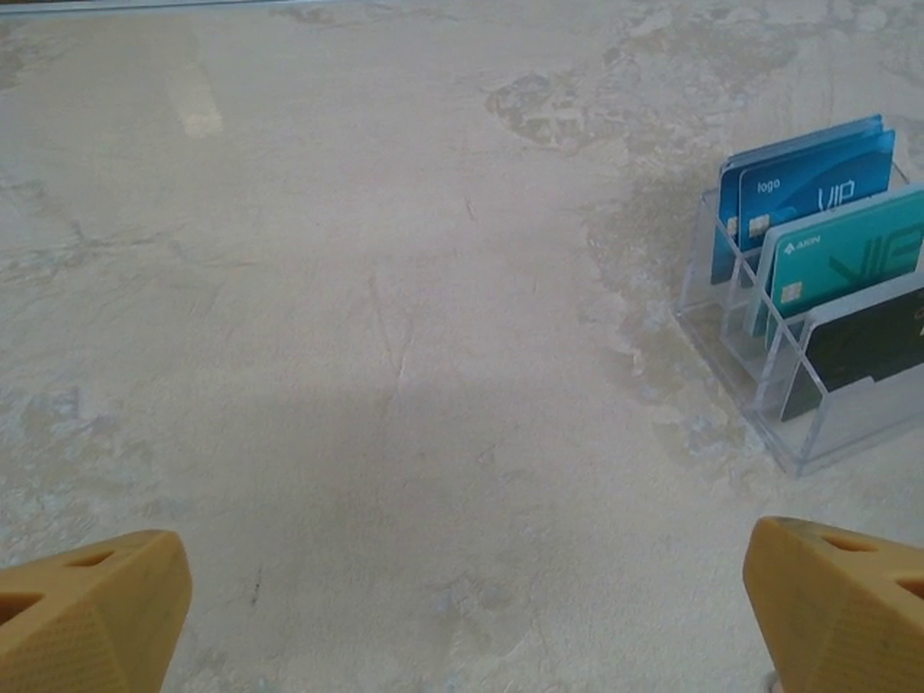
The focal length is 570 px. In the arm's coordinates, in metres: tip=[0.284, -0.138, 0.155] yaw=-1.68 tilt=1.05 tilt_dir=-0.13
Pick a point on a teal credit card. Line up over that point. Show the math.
Teal credit card: at (864, 246)
Where the gripper would land: (445, 644)
Error right in the picture ≈ 0.183 m
Error up in the picture ≈ 0.151 m
Picture right, in the arm's axes = (cos(yaw), sin(yaw)) = (cos(-1.68), sin(-1.68)) = (-0.109, -0.994)
Picture up, in the arm's axes = (-sin(yaw), cos(yaw)) = (0.994, -0.109)
Move = error right × picture right + error up × picture up = 0.183 × (-0.109, -0.994) + 0.151 × (0.994, -0.109) = (0.130, -0.198) m
Goal = tip + move = (0.284, -0.138) + (0.130, -0.198) = (0.414, -0.336) m
Length of the move = √(0.130² + (-0.198)²) = 0.237 m
Lined up already (within 0.02 m)? 0.237 ≥ 0.02, so no
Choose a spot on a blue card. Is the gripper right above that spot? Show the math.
Blue card: at (724, 256)
Where the gripper would land: (445, 644)
Error right in the picture ≈ 0.123 m
Error up in the picture ≈ 0.150 m
Picture right, in the arm's axes = (cos(yaw), sin(yaw)) = (cos(-1.68), sin(-1.68)) = (-0.109, -0.994)
Picture up, in the arm's axes = (-sin(yaw), cos(yaw)) = (0.994, -0.109)
Move = error right × picture right + error up × picture up = 0.123 × (-0.109, -0.994) + 0.150 × (0.994, -0.109) = (0.136, -0.139) m
Goal = tip + move = (0.284, -0.138) + (0.136, -0.139) = (0.420, -0.277) m
Length of the move = √(0.136² + (-0.139)²) = 0.194 m
Lined up (within 0.02 m)? 0.194 ≥ 0.02, so no
